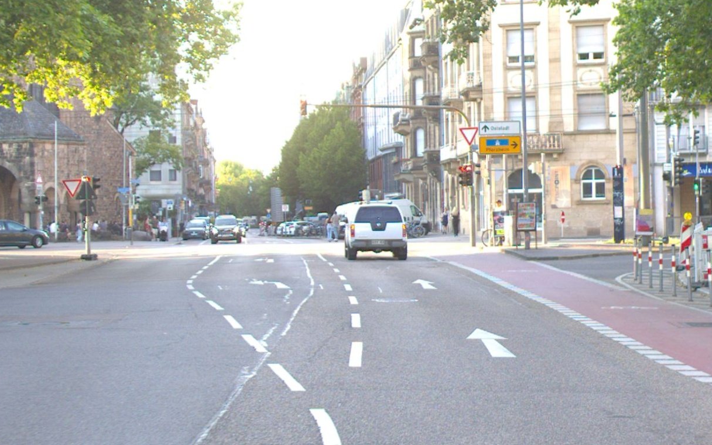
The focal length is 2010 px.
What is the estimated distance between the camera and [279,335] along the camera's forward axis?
24479 mm

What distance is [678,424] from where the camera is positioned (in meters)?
14.9

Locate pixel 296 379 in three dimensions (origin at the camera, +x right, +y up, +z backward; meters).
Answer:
(-0.54, -1.41, -18.29)

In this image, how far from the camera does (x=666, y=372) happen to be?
769 inches

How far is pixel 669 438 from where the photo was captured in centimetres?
1398

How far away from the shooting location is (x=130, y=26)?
5702cm

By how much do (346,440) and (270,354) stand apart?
300 inches

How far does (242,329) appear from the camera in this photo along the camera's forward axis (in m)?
25.9

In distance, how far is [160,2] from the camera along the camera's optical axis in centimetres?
6387

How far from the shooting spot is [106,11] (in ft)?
181

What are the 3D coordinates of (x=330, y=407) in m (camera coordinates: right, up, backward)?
(-0.20, -1.45, -15.86)

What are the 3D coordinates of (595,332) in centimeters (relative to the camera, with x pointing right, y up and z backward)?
(308, -141, -2575)

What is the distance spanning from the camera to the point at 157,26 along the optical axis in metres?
67.1
